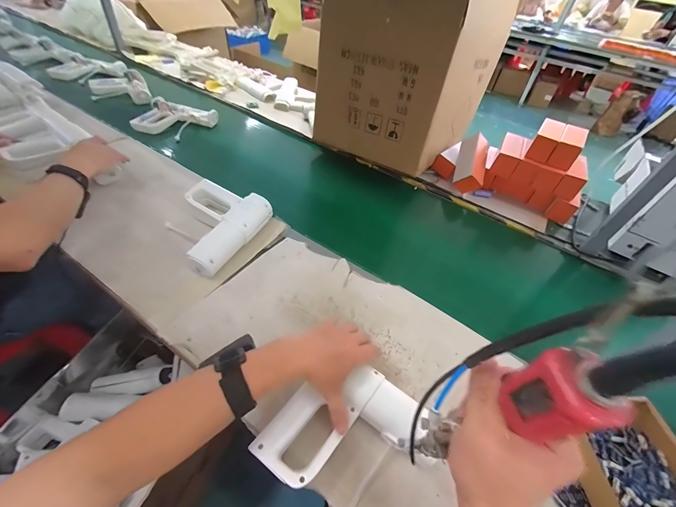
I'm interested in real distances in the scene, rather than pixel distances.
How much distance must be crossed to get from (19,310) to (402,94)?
41.46 inches

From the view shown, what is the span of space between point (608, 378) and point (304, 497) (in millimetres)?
1169

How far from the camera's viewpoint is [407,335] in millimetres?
546

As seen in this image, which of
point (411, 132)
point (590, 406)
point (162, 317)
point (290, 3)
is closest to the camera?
point (590, 406)

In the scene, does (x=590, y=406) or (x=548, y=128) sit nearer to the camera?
(x=590, y=406)

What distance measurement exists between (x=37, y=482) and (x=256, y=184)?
1240 mm

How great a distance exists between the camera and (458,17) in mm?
634

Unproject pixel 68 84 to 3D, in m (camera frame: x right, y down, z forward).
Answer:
(-1.277, -0.800, 1.426)

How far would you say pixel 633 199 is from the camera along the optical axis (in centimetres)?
64.4

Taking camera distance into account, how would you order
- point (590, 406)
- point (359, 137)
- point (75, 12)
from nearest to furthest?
point (590, 406) → point (359, 137) → point (75, 12)

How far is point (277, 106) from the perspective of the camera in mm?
1205

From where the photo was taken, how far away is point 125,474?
27.3 centimetres

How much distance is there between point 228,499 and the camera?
914mm

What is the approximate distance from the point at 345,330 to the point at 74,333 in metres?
1.033

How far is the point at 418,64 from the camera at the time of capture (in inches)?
27.75

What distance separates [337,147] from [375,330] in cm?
62.4

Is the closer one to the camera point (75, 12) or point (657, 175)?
point (657, 175)

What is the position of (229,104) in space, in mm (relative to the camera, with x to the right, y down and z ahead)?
(-479, -660, 1328)

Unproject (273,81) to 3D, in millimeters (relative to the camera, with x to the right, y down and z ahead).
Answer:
(-302, -808, 1411)

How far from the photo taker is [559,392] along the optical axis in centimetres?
16.1

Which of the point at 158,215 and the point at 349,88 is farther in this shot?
the point at 349,88

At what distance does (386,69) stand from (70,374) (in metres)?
1.149

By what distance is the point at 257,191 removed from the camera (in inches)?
53.86
